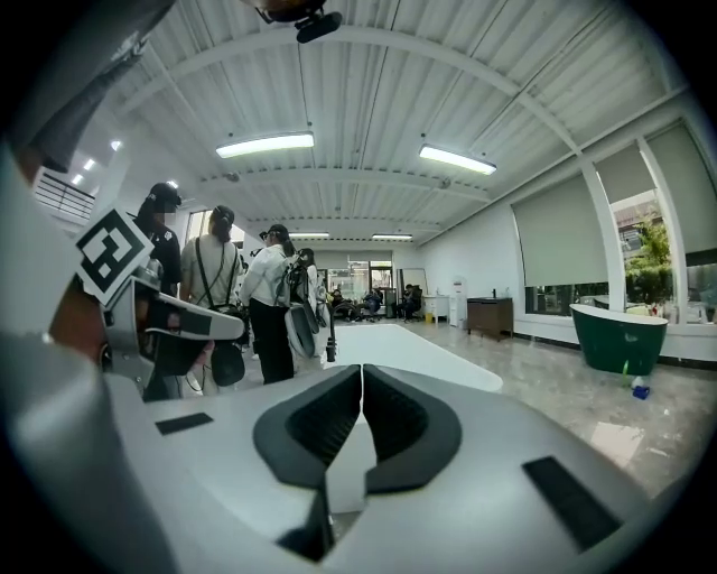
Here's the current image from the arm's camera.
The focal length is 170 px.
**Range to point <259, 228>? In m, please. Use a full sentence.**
The camera sees point <259, 228> at a depth of 4.035 meters.

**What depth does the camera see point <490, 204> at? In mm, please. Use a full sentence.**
In this image, the depth of point <490, 204> is roughly 2839 millimeters.

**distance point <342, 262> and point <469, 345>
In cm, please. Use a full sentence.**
From point <342, 262> to point <469, 345> it is 379.3 centimeters.

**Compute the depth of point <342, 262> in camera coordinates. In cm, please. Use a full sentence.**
Looking through the camera, point <342, 262> is about 492.0 centimeters away.

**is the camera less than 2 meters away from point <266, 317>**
yes

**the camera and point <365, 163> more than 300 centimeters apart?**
no

